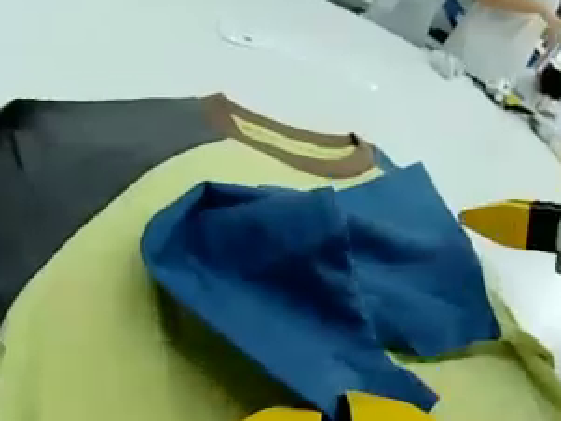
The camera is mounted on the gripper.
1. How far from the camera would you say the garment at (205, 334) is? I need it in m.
0.144 m
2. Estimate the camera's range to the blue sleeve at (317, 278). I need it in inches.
5.3 in
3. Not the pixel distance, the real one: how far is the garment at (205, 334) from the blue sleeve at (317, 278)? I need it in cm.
4.9 cm
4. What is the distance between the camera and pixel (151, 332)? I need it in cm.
13.4 cm
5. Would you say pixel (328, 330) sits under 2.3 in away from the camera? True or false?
false
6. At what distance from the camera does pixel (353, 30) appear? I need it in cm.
79.3 cm
